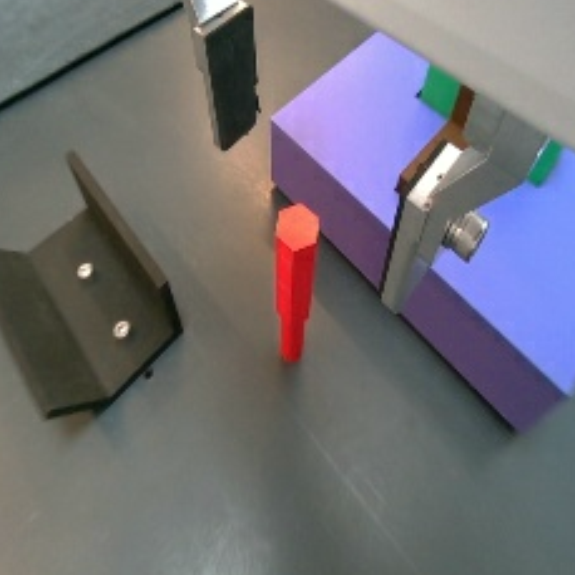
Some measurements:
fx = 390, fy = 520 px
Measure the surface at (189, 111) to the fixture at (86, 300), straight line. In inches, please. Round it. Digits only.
7
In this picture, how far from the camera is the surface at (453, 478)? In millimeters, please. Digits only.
237
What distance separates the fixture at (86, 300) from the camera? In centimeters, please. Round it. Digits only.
28
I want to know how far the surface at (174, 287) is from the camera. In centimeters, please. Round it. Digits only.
29
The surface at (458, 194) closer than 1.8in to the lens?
no
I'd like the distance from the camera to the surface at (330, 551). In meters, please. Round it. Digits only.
0.22
